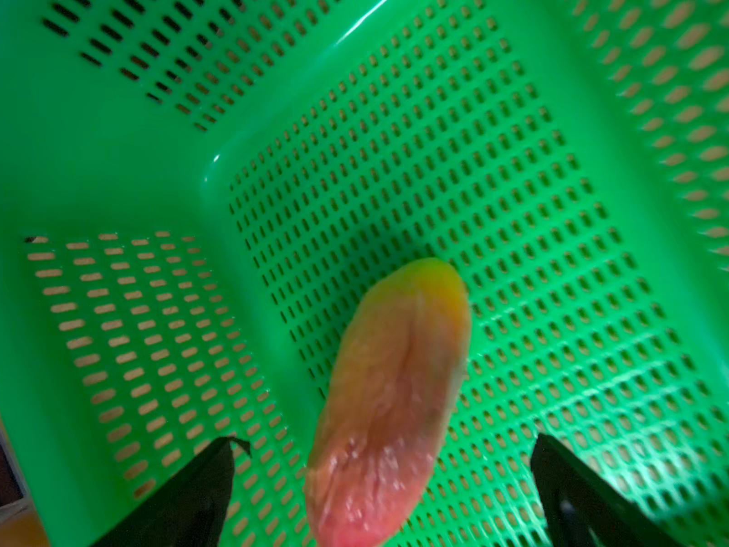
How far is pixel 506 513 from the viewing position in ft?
0.491

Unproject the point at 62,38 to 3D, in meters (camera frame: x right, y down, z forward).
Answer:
(-0.105, -0.077, 0.113)

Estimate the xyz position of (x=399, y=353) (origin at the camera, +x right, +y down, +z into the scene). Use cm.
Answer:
(1.4, 2.9, 11.8)

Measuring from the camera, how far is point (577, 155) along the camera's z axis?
130 millimetres

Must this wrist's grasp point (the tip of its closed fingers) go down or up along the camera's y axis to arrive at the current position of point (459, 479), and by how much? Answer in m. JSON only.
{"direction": "down", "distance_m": 0.049}

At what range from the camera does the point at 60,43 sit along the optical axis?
4.47 inches

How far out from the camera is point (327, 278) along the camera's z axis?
171 mm

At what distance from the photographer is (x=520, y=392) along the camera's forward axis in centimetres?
14.4

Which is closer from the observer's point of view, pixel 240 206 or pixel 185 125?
pixel 185 125

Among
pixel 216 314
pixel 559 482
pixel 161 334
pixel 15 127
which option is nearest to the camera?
pixel 559 482

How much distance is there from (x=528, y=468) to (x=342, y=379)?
0.104 meters

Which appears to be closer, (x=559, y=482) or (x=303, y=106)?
(x=559, y=482)

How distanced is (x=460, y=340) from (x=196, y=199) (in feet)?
0.550

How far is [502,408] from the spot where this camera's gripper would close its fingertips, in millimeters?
83

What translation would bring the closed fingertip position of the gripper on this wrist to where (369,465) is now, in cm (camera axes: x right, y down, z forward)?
(-0.2, 1.5, 1.9)

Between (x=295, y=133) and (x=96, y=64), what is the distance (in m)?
0.082

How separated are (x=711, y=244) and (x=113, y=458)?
0.781 feet

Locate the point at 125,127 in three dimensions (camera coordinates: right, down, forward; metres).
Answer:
(-0.109, -0.063, 0.146)

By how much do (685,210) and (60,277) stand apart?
0.249m

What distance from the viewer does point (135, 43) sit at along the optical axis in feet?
0.416

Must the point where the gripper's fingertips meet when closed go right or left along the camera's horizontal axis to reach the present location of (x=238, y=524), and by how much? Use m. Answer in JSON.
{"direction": "left", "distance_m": 0.061}

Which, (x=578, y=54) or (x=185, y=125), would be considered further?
(x=185, y=125)

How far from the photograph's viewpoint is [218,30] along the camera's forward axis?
0.137 meters

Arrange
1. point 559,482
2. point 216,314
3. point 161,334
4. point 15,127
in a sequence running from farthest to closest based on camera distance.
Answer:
point 216,314 → point 161,334 → point 15,127 → point 559,482

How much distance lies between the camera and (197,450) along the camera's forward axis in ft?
0.461

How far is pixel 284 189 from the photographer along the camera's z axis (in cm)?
17.6

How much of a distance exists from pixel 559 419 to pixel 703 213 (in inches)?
3.82
